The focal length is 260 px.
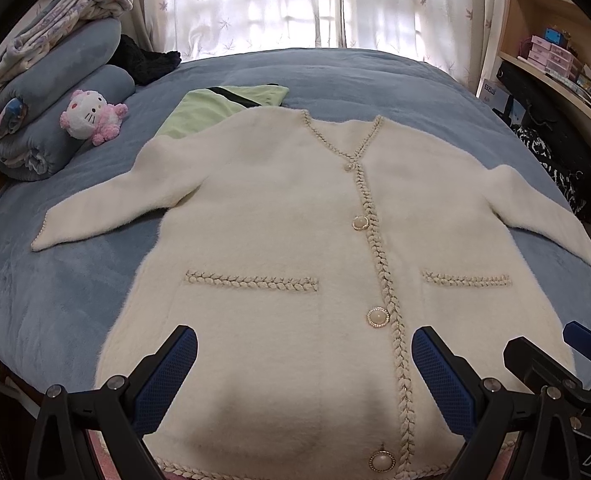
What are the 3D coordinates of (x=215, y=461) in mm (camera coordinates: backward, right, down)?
(-144, -68, 179)

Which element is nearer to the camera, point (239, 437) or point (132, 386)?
point (132, 386)

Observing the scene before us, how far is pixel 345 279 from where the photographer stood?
265 mm

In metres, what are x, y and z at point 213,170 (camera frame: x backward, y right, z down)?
(-0.397, -0.134, -0.114)

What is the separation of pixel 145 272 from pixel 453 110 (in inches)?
34.59

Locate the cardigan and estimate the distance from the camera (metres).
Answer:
(286, 240), 0.309 metres

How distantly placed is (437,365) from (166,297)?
267 mm

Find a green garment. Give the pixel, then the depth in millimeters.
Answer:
(215, 109), 525 millimeters

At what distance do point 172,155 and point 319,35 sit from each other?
3.924ft

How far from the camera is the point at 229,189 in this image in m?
0.375

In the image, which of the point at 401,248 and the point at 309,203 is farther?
the point at 309,203

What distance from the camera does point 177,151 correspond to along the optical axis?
1.338ft

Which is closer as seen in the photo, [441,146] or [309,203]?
[309,203]

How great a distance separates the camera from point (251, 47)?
1.101 metres

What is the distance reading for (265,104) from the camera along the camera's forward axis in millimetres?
528

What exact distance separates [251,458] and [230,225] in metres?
0.269

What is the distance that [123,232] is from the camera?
34.4 centimetres

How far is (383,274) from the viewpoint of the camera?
26.1 cm

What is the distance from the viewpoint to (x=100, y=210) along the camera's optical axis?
37.0 centimetres
